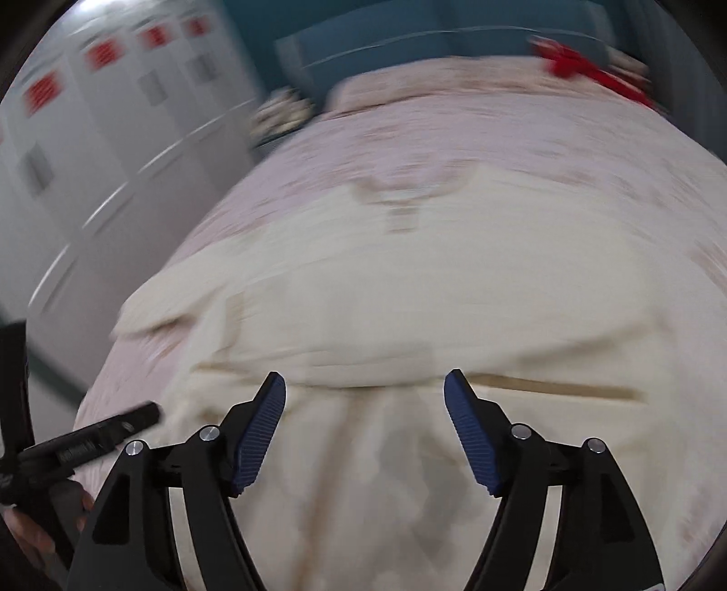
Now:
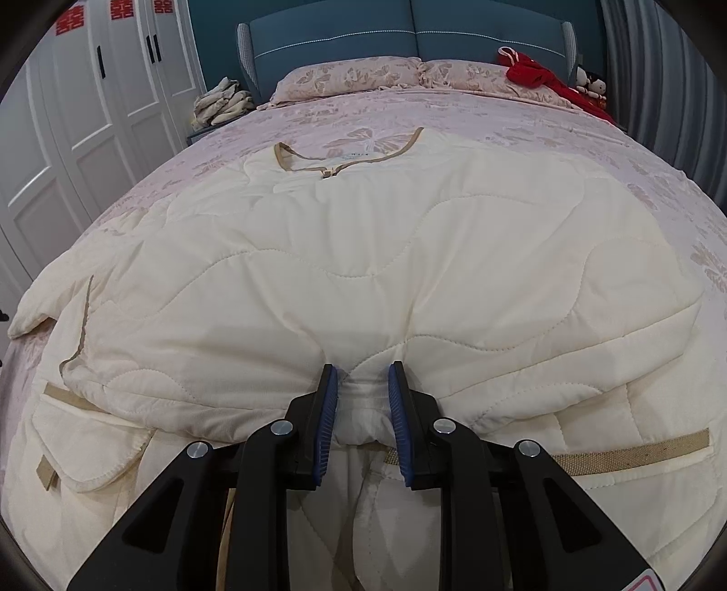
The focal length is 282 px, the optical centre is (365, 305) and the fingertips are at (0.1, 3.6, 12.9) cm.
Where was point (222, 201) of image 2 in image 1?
[324, 231]
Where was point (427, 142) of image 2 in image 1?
[481, 178]
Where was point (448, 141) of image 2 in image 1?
[496, 176]
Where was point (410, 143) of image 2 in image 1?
[468, 179]
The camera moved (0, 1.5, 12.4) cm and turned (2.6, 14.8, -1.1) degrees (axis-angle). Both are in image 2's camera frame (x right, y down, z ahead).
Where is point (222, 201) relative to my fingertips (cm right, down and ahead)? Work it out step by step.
Match in image 1: (324, 231)
Lens distortion: too large to triangulate
Depth by eye ≈ 21.5 cm
Right of the camera ≈ -12.6 cm
Down from the camera ≈ -9.2 cm
From the fingertips = (right, down, depth) - fingertips = (-12.6, -9.2, 21.5) - (0.1, 3.6, 12.9) = (-12.7, -12.8, 8.6) cm
Between the fingers? no
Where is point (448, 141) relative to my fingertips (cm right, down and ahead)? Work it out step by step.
Match in image 1: (496, 176)
Lens distortion: too large to triangulate
Depth by eye ≈ 24.5 cm
Right of the camera ≈ 8.5 cm
Down from the camera ≈ -16.9 cm
From the fingertips = (right, down, depth) - fingertips = (8.5, -16.9, 24.5) - (0.1, 3.6, 12.9) = (8.4, -20.5, 11.6) cm
Between the fingers? no
